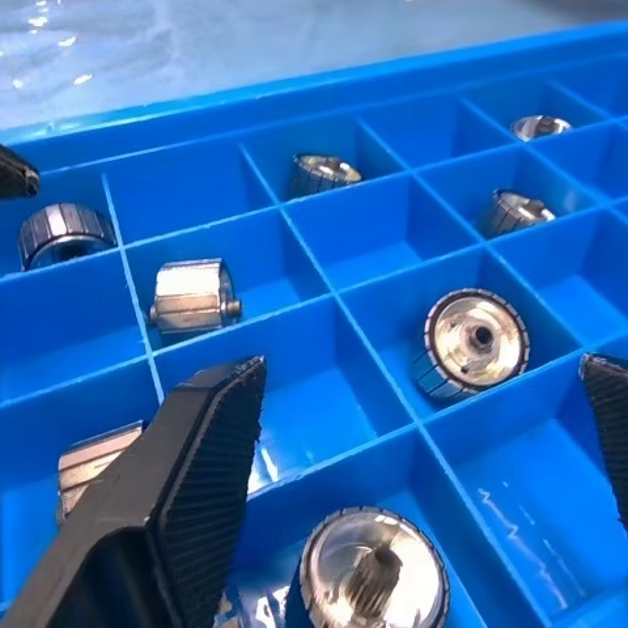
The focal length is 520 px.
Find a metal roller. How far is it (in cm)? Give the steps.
Position in the image: (368, 572)
Edges: (298, 567), (444, 567)
Apparent span = 444 - 298 = 146 px
Physical span ≈ 3.1 cm
Distance from the camera = focal length * physical span / apparent span = 520 * 3.1 / 146 = 11.0 cm
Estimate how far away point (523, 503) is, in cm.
14.5
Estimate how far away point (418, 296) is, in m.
0.17
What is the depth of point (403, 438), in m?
0.12
